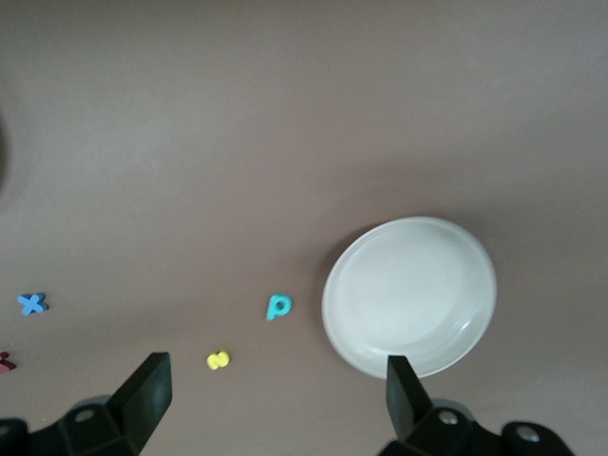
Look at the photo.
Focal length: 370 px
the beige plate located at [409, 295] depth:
436mm
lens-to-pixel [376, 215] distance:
417mm
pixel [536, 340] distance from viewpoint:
461mm
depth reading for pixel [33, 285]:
422mm
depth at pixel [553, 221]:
426mm
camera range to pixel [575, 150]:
408mm
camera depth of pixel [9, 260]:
415mm
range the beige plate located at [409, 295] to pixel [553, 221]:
188mm
